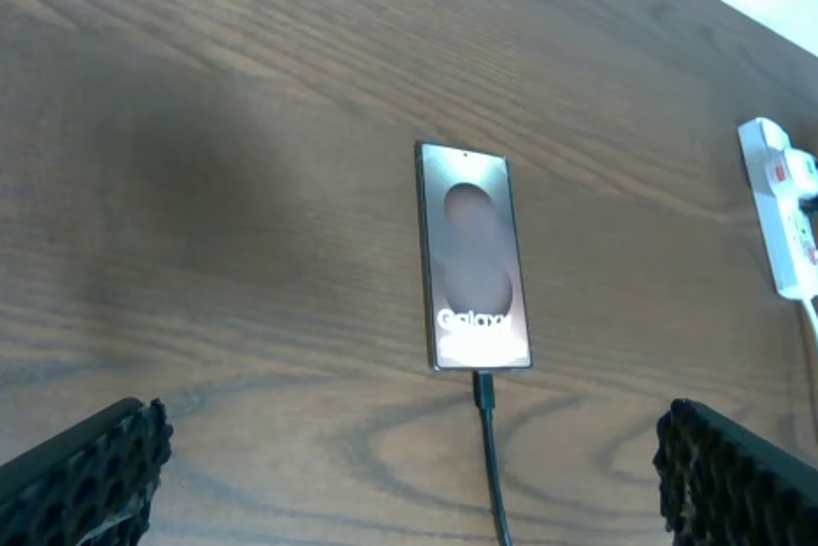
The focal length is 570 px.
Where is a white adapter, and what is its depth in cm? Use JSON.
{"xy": [785, 178], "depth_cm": 58.7}
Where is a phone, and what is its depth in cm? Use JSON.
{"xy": [466, 204], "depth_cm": 41.2}
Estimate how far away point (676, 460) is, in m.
0.091
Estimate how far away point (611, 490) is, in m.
0.400
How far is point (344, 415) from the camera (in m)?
0.325
